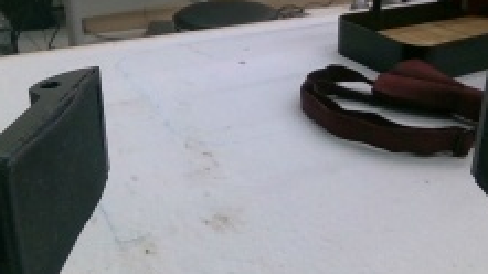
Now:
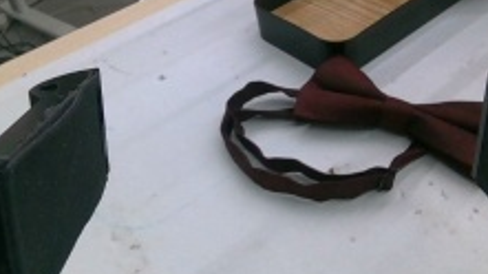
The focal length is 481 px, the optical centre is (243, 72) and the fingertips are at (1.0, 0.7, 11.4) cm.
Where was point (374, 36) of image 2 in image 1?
[451, 57]
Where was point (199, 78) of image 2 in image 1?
[278, 67]
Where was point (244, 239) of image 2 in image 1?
[315, 165]
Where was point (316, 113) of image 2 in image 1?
[395, 91]
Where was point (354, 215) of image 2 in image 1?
[428, 167]
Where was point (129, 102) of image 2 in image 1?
[210, 72]
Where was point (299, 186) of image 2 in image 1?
[375, 132]
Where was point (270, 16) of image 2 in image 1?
[352, 28]
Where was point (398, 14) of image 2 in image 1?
[475, 42]
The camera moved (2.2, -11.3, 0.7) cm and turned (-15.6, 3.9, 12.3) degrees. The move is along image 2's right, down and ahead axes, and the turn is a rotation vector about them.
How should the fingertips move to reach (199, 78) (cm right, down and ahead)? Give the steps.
Same point in image 1: (278, 67)
Lens distortion: small
Corrected for the turn = (278, 67) rotated by (15.6, -3.9, -12.3) degrees = (230, -71)
Shift in y = -71 − 78 = -149 px
Pixels from centre = -71 − 72 = -143 px
Depth = (focal length × move down − pixels from centre × move ahead) / shift = (481 × (-11.3) − (-143) × 0.7) / (-149) = (-5435.3 − (-100.1)) / (-149) = -5335.2 / (-149) = 35.8 cm
Right of the camera = (x − centre x) × depth / focal length = (199 − 243) × 35.8 / 481 = -3.3 cm
Down from the camera = (y − centre y) × depth / focal length = (78 − 72) × 35.8 / 481 = 0.4 cm
From the fingertips = (right, down, depth) − fingertips = (-3.3, 0.4, 35.8) − (1.0, 0.7, 11.4) = (-4.3, -0.3, 24.4) cm
Between the fingers? no
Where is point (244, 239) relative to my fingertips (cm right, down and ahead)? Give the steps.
Same point in image 1: (315, 165)
Lens distortion: small
Corrected for the turn = (315, 165) rotated by (15.6, -3.9, -12.3) degrees = (285, 20)
Shift in y = 20 − 239 = -219 px
Pixels from centre = 20 − 72 = -52 px
Depth = (focal length × move down − pixels from centre × move ahead) / shift = (481 × (-11.3) − (-52) × 0.7) / (-219) = (-5435.3 − (-36.4)) / (-219) = -5398.9 / (-219) = 24.7 cm
Right of the camera = (x − centre x) × depth / focal length = (244 − 243) × 24.7 / 481 = 0.1 cm
Down from the camera = (y − centre y) × depth / focal length = (239 − 72) × 24.7 / 481 = 8.6 cm
From the fingertips = (right, down, depth) − fingertips = (0.1, 8.6, 24.7) − (1.0, 0.7, 11.4) = (-0.9, 7.9, 13.3) cm
Between the fingers? no
